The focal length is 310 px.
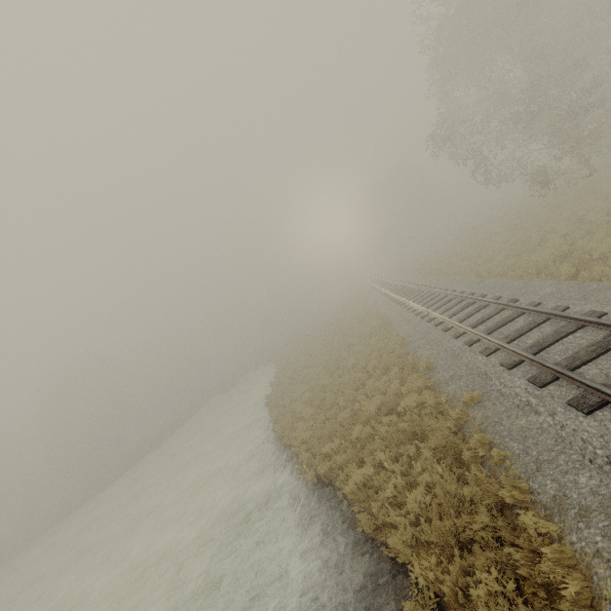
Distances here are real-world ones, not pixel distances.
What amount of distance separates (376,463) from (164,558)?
34.3 feet

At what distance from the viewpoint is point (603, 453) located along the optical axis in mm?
4504

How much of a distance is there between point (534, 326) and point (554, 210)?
16884 millimetres

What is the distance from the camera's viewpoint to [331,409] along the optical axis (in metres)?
13.7

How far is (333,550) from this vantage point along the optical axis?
7.07 meters

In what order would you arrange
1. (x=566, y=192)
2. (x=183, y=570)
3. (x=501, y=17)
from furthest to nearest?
(x=566, y=192) → (x=501, y=17) → (x=183, y=570)

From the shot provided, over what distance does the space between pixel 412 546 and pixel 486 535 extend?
68.6 inches

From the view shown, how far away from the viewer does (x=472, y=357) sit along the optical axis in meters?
9.34

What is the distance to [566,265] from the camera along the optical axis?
10759 millimetres

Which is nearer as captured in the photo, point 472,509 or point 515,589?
point 515,589

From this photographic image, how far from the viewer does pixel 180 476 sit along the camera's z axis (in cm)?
2259

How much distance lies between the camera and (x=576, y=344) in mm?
6909

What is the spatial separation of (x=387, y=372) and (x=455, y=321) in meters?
3.63

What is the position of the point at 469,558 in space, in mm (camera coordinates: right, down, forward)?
(2461, 3802, 4676)

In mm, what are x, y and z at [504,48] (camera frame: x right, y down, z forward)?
(13106, -16938, 20339)

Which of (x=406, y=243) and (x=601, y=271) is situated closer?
(x=601, y=271)

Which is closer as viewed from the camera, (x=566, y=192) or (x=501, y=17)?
(x=501, y=17)

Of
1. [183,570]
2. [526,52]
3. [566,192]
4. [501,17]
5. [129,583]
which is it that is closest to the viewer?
[183,570]

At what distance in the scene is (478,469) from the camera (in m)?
6.06
